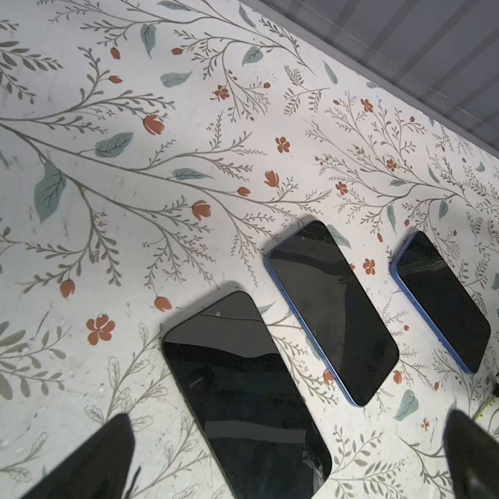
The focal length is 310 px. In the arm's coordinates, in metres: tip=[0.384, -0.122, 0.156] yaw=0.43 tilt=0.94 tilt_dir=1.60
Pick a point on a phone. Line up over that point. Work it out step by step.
Phone: at (309, 269)
Going straight down, the gripper lands at: (191, 401)
Gap right in the picture ≈ 0.090 m
Gap up in the picture ≈ 0.096 m
Picture right, in the arm's axes = (cos(yaw), sin(yaw)) = (cos(0.43), sin(0.43)) = (0.909, 0.417)
Picture up, in the arm's axes = (-sin(yaw), cos(yaw)) = (-0.417, 0.909)
Move = gap right * picture right + gap up * picture up = 0.090 * (0.909, 0.417) + 0.096 * (-0.417, 0.909) = (0.042, 0.125) m
Target = tip + move = (0.384, -0.122) + (0.042, 0.125) = (0.426, 0.003) m
Distance to move = sqrt(0.042^2 + 0.125^2) = 0.132 m
Lined up to begin with (within 0.02 m)? 0.132 >= 0.02, so no
